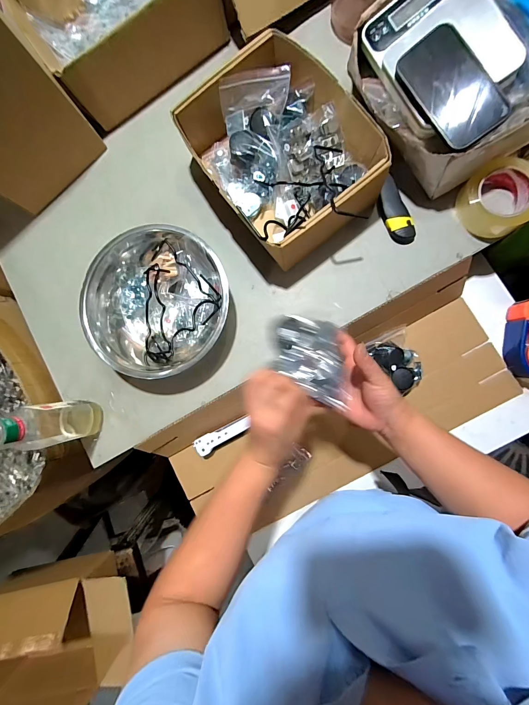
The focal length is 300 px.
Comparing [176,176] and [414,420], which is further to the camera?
[176,176]

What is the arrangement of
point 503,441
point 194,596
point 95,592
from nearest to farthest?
1. point 194,596
2. point 503,441
3. point 95,592

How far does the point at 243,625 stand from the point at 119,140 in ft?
2.588

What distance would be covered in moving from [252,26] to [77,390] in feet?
2.443

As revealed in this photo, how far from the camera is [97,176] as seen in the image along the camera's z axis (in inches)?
23.11

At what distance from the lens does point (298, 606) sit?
0.801ft

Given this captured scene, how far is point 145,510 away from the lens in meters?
1.059

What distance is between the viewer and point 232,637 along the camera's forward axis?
0.241 meters

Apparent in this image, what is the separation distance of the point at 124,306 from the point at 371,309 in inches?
17.33

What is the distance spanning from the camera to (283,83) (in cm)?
49.4

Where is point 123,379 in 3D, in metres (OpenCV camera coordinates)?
(-0.264, 0.050, 0.564)

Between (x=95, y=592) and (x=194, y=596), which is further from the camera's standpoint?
(x=95, y=592)

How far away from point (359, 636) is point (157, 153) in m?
0.749

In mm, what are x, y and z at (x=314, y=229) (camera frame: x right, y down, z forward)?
(86, -213, 523)

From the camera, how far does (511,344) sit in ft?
1.869

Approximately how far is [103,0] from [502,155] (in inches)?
31.73

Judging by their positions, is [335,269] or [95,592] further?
[95,592]

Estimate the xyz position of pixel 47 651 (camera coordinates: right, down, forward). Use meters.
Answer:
(-0.620, 0.855, 0.862)

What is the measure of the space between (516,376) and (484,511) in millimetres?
358

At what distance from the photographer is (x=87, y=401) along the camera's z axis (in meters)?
0.552

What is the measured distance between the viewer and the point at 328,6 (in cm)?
56.6

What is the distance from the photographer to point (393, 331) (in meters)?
0.577

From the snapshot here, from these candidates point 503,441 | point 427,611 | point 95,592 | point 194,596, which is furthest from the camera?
point 95,592
